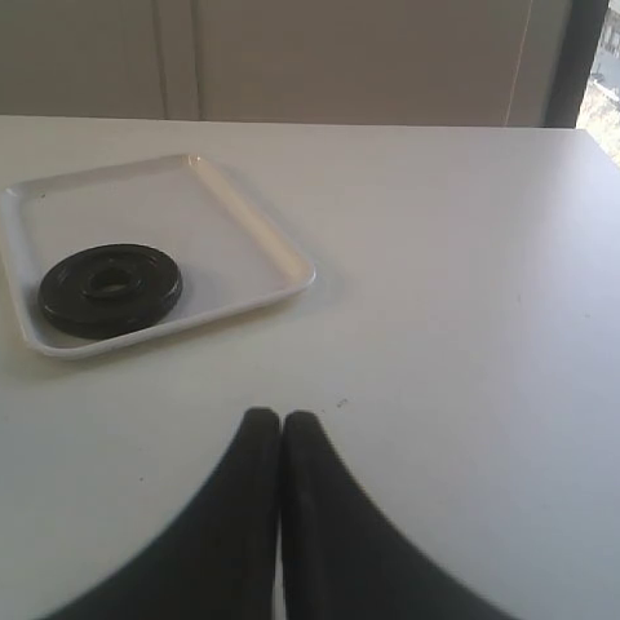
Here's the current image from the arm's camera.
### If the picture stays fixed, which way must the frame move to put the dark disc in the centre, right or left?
Left

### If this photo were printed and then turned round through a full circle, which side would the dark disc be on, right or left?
Left

